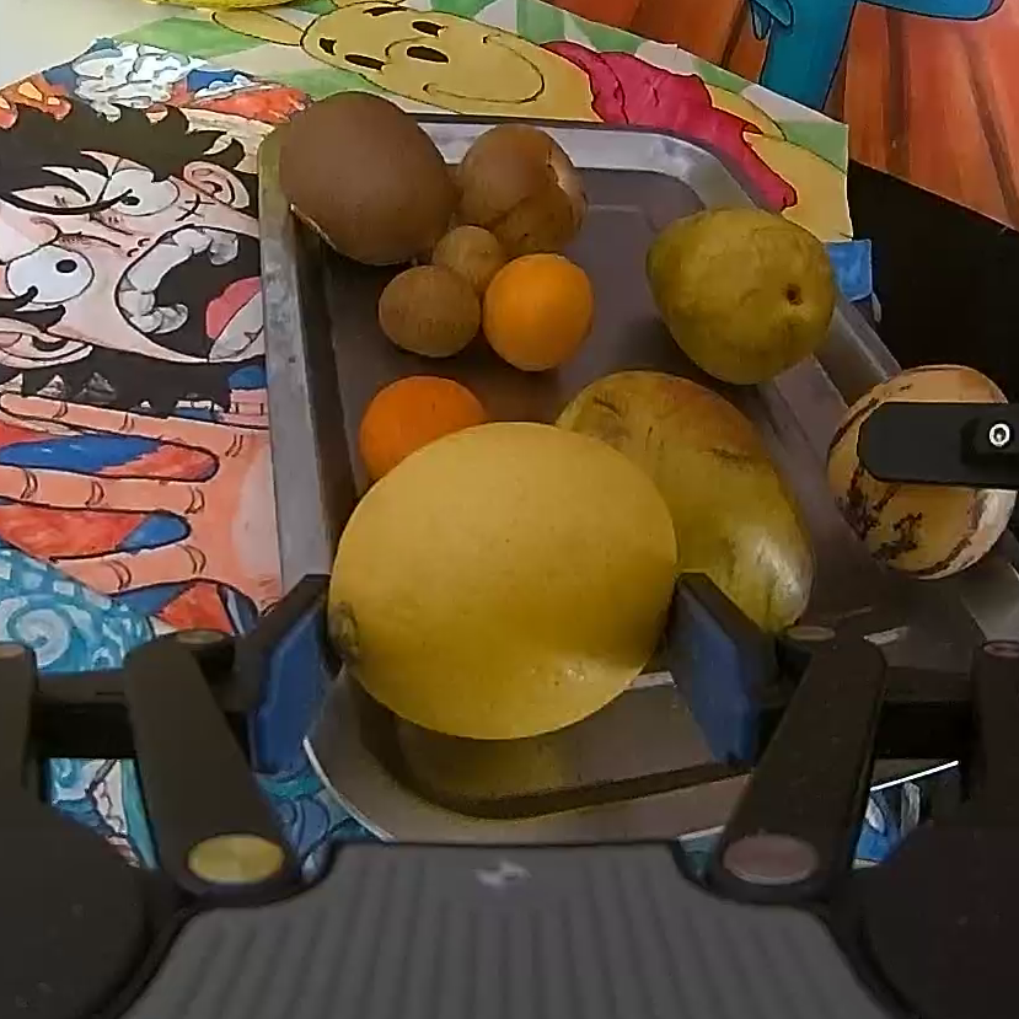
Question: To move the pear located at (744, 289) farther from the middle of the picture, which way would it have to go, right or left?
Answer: Right.

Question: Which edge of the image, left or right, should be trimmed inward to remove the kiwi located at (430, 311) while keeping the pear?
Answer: Left.

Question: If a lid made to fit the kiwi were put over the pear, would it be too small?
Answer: Yes.

